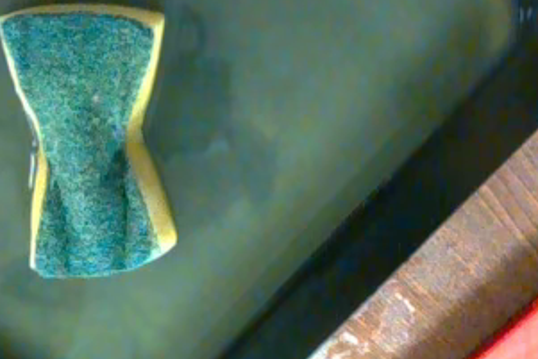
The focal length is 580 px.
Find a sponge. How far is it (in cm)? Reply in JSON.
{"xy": [83, 47], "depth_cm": 18.0}
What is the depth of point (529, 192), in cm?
24.8
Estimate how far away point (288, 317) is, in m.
0.238
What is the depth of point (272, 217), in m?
0.237
